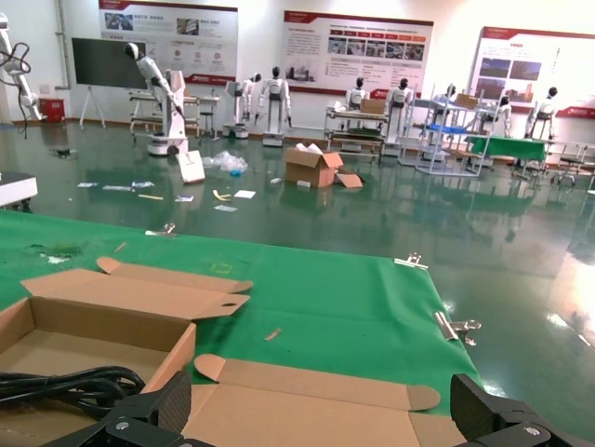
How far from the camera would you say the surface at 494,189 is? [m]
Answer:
~4.89 metres
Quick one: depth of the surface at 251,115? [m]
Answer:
~6.29 metres
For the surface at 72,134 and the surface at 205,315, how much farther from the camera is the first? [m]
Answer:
~5.50 metres
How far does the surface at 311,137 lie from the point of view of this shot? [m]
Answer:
~6.39 metres
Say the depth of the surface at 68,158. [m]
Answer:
~4.80 metres
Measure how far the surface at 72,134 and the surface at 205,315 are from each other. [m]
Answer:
~6.80 metres
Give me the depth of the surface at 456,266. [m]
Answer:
~2.64 metres
